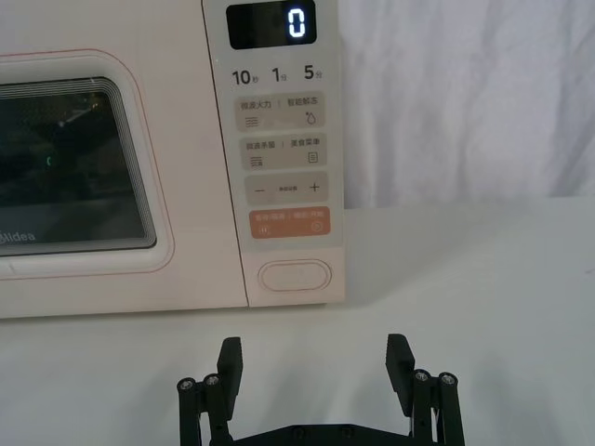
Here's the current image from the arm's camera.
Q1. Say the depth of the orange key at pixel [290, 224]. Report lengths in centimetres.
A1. About 27.3 centimetres.

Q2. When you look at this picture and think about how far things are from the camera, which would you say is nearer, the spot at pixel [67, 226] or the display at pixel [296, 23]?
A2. Going with the display at pixel [296, 23].

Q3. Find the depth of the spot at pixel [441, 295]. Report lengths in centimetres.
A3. The camera is 32.7 centimetres from the spot at pixel [441, 295].

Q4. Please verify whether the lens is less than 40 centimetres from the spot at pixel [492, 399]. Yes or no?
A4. yes

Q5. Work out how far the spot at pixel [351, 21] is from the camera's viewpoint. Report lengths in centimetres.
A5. That's 48.5 centimetres.

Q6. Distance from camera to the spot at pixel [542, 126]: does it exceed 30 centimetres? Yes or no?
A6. yes

